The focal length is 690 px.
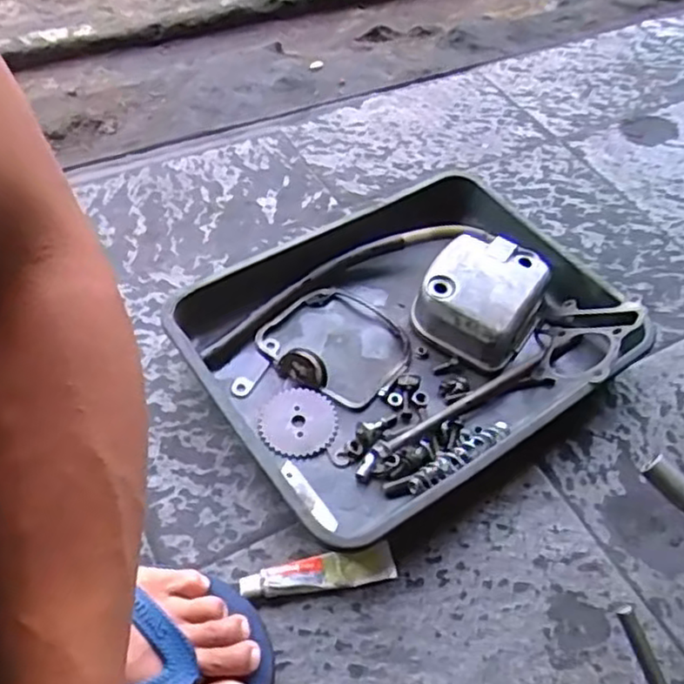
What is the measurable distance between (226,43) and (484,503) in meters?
0.798

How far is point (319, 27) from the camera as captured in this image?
3.617 feet

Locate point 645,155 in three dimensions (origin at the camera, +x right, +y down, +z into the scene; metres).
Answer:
(0.361, -0.222, 0.825)

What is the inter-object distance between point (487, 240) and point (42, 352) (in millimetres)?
461

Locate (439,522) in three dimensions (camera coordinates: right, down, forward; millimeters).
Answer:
(75, 139, 535)

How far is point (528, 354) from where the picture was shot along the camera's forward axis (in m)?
0.639

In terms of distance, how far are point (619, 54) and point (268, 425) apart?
0.761 metres

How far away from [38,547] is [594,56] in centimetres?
97.4

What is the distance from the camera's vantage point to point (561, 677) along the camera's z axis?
1.536ft

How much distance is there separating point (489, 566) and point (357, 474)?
0.392ft

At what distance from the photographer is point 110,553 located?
0.277 m

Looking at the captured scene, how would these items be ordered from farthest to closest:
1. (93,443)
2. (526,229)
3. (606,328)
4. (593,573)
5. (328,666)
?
(526,229), (606,328), (593,573), (328,666), (93,443)

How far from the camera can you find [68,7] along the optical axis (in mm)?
1093

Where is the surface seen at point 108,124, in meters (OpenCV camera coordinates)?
(-0.297, -0.276, 0.880)

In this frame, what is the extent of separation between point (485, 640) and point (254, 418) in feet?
0.800

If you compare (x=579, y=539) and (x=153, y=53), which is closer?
(x=579, y=539)

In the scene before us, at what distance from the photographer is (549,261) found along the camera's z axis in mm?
650

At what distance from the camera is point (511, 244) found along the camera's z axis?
640mm

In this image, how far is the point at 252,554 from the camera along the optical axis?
1.672 ft

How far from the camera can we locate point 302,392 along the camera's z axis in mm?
587

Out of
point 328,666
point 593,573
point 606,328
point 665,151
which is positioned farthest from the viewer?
point 665,151

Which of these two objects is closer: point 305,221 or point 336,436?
point 336,436

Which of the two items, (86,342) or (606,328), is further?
(606,328)
